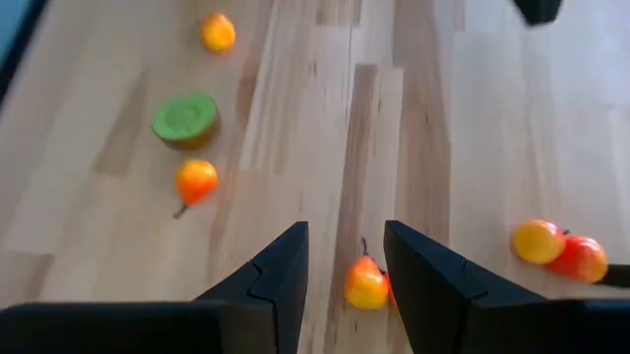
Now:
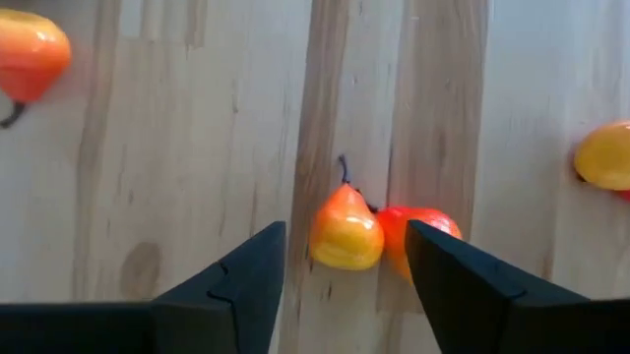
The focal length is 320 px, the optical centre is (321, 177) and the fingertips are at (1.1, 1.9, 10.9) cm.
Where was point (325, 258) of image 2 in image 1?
[353, 299]
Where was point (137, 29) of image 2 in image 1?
[249, 165]
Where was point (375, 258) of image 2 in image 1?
[384, 301]
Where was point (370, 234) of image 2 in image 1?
[380, 286]
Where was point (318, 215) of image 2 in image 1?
[349, 273]
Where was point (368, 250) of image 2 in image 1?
[379, 295]
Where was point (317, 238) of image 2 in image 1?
[348, 287]
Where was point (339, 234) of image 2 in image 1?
[361, 285]
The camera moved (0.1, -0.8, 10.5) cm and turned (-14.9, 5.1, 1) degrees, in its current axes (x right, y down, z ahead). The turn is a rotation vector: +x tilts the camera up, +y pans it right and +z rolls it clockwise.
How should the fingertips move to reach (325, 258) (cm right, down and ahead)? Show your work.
In image 1: (353, 299)
Lens distortion: small
Without the rotation = (353, 299) rotated by (14.9, -5.1, -1) degrees = (324, 210)
Disparity in y = 210 − 258 = -48 px
Pixels from centre = 210 − 177 = 33 px
Depth = (focal length × move down − pixels from centre × move ahead) ÷ disparity = (320 × (-0.8) − 33 × 10.5) ÷ (-48) = (-256 − 346.5) ÷ (-48) = -602.5 ÷ (-48) = 12.6 cm
Right of the camera = (x − centre x) × depth ÷ focal length = (325 − 321) × 12.6 ÷ 320 = 0.2 cm
Down from the camera = (y − centre y) × depth ÷ focal length = (258 − 177) × 12.6 ÷ 320 = 3.2 cm
Offset = (right, down, depth) − fingertips = (0.2, 3.2, 12.6) − (1.1, 1.9, 10.9) = (-0.9, 1.3, 1.7) cm
Between the fingers? maybe
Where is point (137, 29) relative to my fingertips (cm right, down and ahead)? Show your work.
In image 1: (249, 165)
Lens distortion: small
Without the rotation = (249, 165) rotated by (14.9, -5.1, -1) degrees = (213, 79)
Disparity in x = 213 − 137 = 76 px
Pixels from centre = 213 − 321 = -108 px
Depth = (focal length × move right − pixels from centre × move ahead) ÷ disparity = (320 × 0.1 − (-108) × 10.5) ÷ 76 = (32 − (-1134)) ÷ 76 = 1166 ÷ 76 = 15.3 cm
Right of the camera ≈ -8.9 cm
Down from the camera ≈ -7.2 cm
Offset = (right, down, depth) − fingertips = (-8.9, -7.2, 15.3) − (1.1, 1.9, 10.9) = (-10.0, -9.1, 4.4) cm
Between the fingers? no
